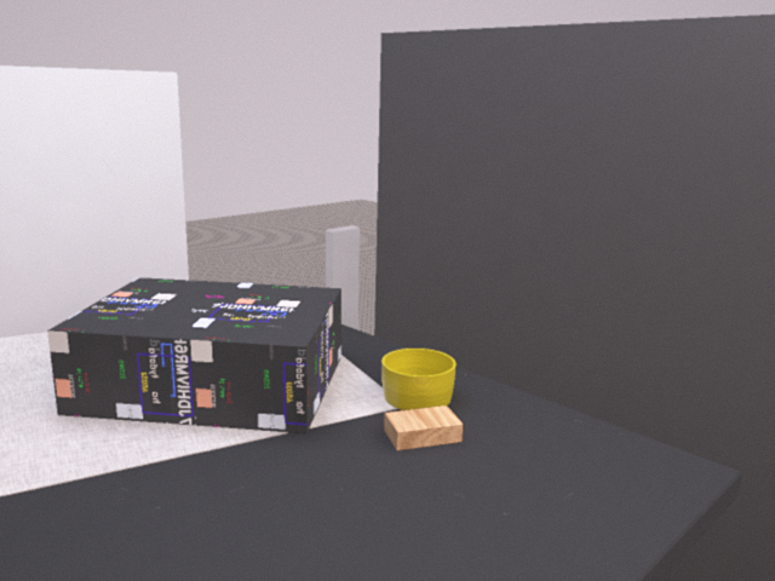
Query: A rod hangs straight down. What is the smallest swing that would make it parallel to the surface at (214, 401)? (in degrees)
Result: 0°
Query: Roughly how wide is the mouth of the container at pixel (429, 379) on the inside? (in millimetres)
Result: 75 millimetres
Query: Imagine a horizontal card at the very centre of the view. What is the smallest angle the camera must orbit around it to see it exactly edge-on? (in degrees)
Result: 16°
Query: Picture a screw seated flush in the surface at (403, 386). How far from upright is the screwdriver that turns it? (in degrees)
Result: 88°
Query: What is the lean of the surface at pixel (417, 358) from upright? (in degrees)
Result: 2°
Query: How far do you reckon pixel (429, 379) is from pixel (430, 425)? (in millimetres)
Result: 67 millimetres
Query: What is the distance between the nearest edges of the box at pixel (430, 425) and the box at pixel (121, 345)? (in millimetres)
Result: 74 millimetres
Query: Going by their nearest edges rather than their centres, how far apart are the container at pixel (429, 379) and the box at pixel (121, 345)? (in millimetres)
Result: 62 millimetres
